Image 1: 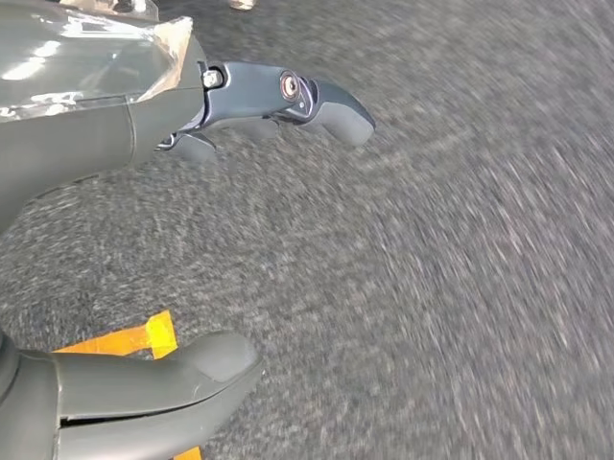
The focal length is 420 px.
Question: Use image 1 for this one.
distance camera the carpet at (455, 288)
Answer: roughly 65.0 centimetres

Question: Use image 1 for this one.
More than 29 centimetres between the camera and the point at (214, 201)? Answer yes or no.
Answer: yes

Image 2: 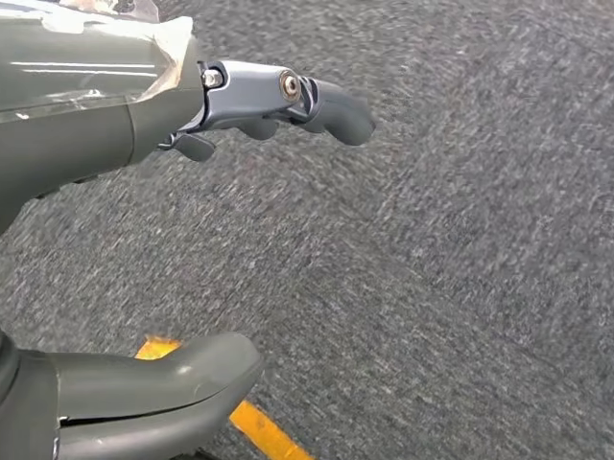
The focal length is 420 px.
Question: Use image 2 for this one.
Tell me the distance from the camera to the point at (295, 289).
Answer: roughly 64.9 centimetres

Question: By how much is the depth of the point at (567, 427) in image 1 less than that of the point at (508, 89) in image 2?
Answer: 11.1 centimetres

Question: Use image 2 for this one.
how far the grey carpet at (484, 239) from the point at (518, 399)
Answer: roughly 23.9 centimetres

